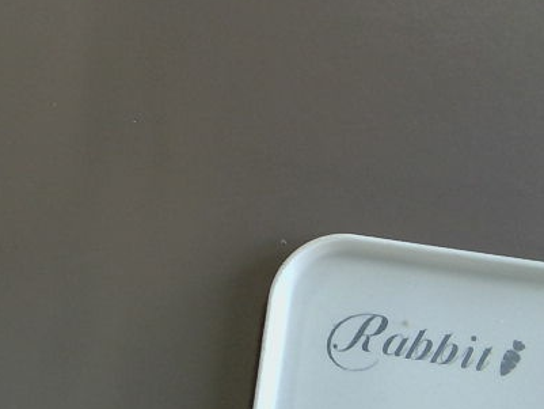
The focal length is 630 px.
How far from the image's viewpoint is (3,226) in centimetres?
32.1

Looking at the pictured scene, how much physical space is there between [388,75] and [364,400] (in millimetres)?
153

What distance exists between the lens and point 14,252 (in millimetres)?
320

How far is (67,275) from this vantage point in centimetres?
31.6

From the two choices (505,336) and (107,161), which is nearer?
(505,336)

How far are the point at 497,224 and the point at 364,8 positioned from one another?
12.0cm

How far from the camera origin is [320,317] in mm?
298

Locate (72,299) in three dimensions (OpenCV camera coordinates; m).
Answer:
(-0.100, 0.048, 0.316)

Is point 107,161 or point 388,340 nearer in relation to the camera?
point 388,340

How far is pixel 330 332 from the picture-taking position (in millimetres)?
298

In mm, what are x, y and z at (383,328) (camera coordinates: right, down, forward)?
(51, 57, 295)

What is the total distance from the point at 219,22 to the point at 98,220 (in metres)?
0.117

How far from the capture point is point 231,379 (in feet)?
1.002

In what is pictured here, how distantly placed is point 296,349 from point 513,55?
17.2 cm

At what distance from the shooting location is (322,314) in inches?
11.74

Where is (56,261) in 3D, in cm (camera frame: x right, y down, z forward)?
(-10.9, 2.9, 31.7)

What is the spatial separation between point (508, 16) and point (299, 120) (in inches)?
4.30

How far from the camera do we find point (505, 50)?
29.5 centimetres

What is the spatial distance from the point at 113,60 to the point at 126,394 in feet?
0.549

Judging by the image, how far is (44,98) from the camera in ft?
1.051
